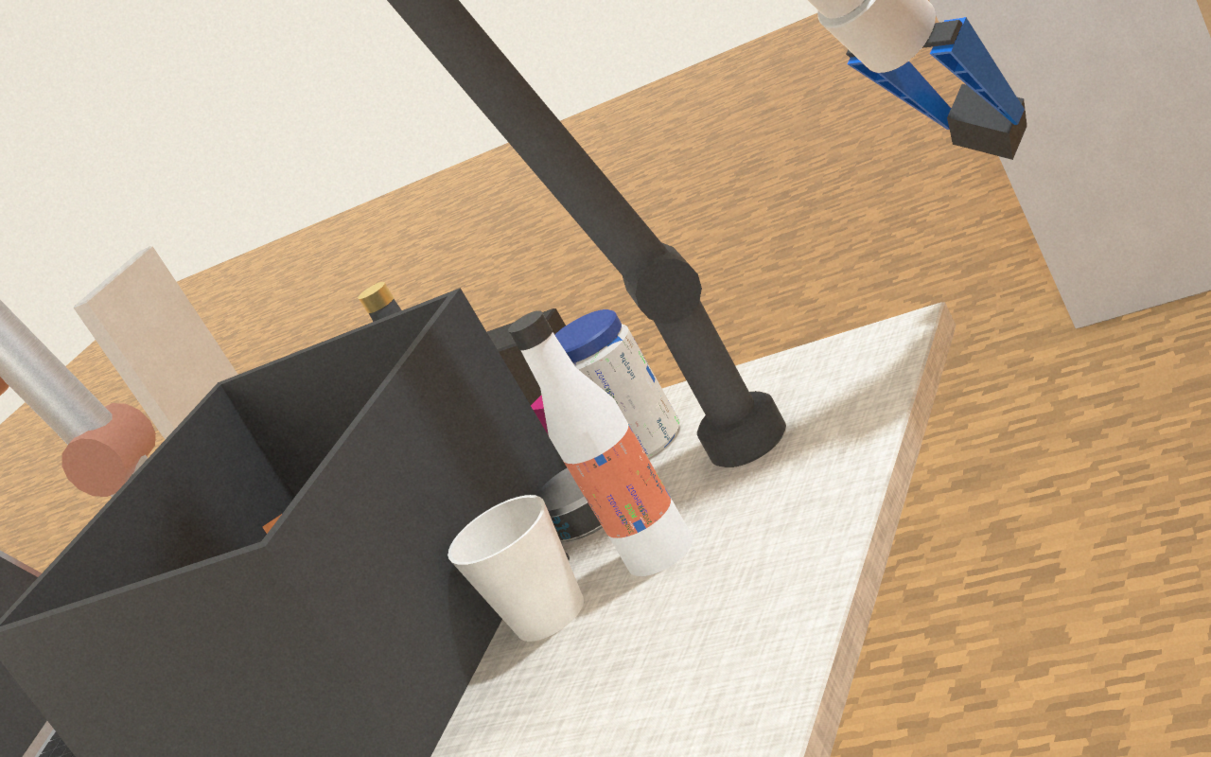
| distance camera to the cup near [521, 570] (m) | 1.30 |
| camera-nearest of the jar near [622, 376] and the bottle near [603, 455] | bottle |
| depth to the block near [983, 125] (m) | 1.37 |
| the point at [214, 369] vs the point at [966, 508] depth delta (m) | 1.95 |
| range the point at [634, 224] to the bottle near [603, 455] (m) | 0.20 |
